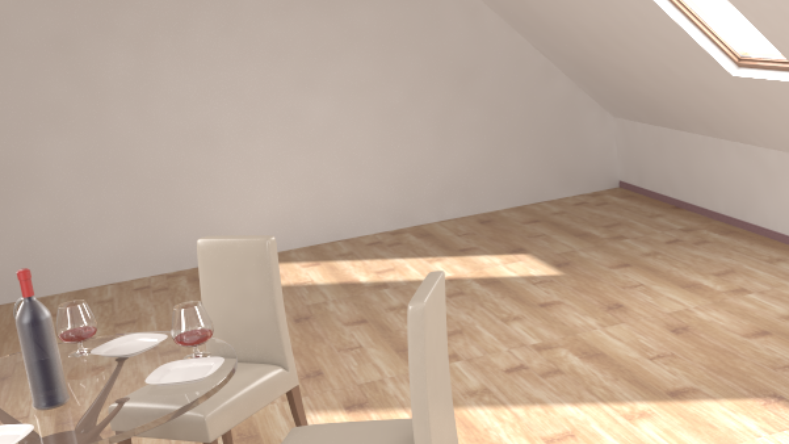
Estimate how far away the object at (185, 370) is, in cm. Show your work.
Opposite edges: (148, 375), (222, 364)
Physical span: about 24.2 cm
Apparent span = sqrt((222 - 148)^2 + (375 - 364)^2) = 75 px
Focal length: about 1160 px
Distance from the camera = focal length * physical span / apparent span = 1160 * 24.2 / 75 = 374.3 cm
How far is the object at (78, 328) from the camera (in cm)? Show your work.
Opposite edges: (77, 299), (77, 355)
Physical span: about 19.9 cm
Apparent span = 355 - 299 = 56 px
Distance from the camera = focal length * physical span / apparent span = 1160 * 19.9 / 56 = 412.2 cm
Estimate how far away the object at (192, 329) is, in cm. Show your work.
Opposite edges: (194, 301), (194, 357)
Physical span: about 18.9 cm
Apparent span = 357 - 301 = 56 px
Distance from the camera = focal length * physical span / apparent span = 1160 * 18.9 / 56 = 391.5 cm
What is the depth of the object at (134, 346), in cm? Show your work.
Opposite edges: (92, 355), (166, 334)
Physical span: about 27.1 cm
Apparent span = sqrt((166 - 92)^2 + (355 - 334)^2) = 77 px
Distance from the camera = focal length * physical span / apparent span = 1160 * 27.1 / 77 = 408.3 cm
